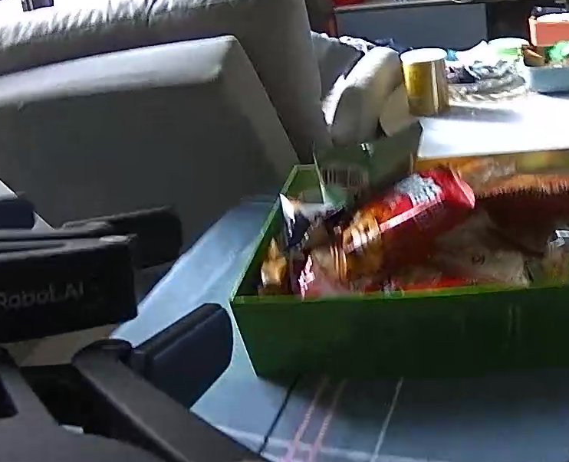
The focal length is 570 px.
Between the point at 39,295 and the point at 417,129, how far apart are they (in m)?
0.36

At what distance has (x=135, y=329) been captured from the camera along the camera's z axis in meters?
0.48

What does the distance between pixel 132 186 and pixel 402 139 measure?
0.52 meters

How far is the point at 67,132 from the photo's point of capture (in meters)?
0.75

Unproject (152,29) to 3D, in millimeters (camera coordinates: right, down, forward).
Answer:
(-183, -256, 704)

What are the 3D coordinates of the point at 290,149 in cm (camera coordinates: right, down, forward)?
(0.7, -11.5, 79.9)

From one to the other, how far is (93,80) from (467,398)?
57.0 centimetres

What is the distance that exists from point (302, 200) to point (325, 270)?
0.14m

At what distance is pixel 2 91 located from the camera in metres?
0.75

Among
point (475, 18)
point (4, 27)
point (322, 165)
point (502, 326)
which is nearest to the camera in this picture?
point (502, 326)

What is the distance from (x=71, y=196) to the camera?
90.9 cm

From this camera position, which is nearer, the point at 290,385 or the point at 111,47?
the point at 290,385

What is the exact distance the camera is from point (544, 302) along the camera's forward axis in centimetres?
31.3

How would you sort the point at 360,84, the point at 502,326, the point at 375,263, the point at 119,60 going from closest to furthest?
the point at 502,326
the point at 375,263
the point at 119,60
the point at 360,84

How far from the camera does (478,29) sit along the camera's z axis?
7.315ft

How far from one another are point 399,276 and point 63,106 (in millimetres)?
535

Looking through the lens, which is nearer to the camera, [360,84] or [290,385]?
[290,385]

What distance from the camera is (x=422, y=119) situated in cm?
103.4

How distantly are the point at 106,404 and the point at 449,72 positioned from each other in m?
1.20

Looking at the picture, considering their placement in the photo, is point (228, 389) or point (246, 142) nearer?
point (228, 389)

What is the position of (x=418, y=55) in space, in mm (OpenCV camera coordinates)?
(247, -332, 1020)

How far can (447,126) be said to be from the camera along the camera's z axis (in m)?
0.98

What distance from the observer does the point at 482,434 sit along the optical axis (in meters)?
0.31
